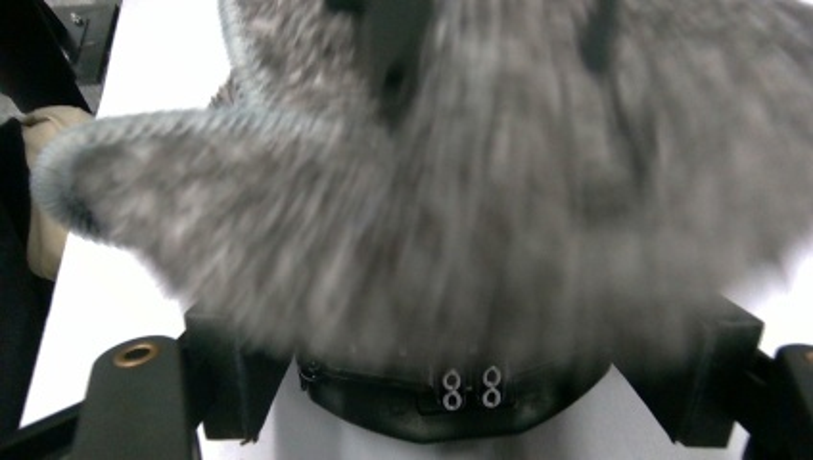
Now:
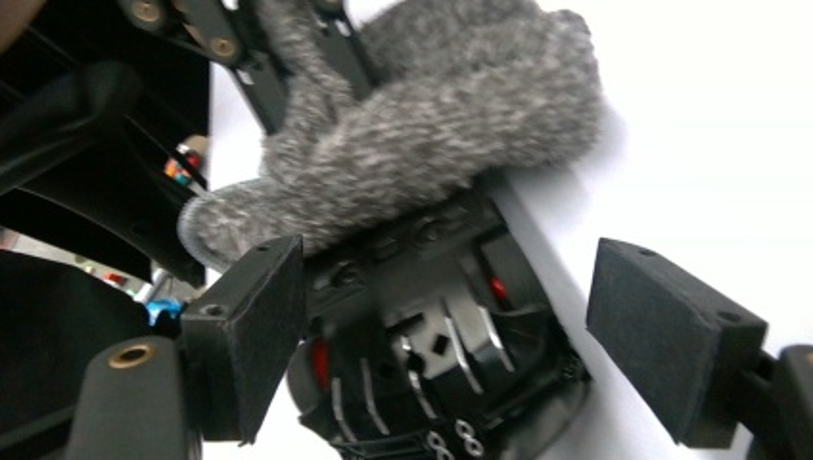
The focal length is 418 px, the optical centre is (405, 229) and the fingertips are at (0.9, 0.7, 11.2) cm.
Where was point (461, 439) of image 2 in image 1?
[482, 386]
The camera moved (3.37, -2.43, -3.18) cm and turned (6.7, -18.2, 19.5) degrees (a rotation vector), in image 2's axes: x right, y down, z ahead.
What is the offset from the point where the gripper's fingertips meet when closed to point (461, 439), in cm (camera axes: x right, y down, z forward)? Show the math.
In image 1: (482, 386)
Lens distortion: small
With the camera's turn undone = (482, 386) rotated by (-6.7, 18.2, -19.5) degrees = (711, 404)
Shift in x = 711 - 461 = 250 px
Pixels from centre = 711 - 405 = 306 px
Depth = (focal length × move right - pixels from centre × move ahead) / shift = (418 × 3.37 - 306 × (-3.18)) / 250 = (1408.66 - (-973.08)) / 250 = 2381.74 / 250 = 9.5 cm
Right of the camera = (x - centre x) × depth / focal length = (461 - 405) × 9.5 / 418 = 1.3 cm
Down from the camera = (y - centre y) × depth / focal length = (439 - 229) × 9.5 / 418 = 4.8 cm
From the fingertips = (right, down, depth) - fingertips = (1.3, 4.8, 9.5) - (0.9, 0.7, 11.2) = (0.4, 4.1, -1.7) cm
Between the fingers? no
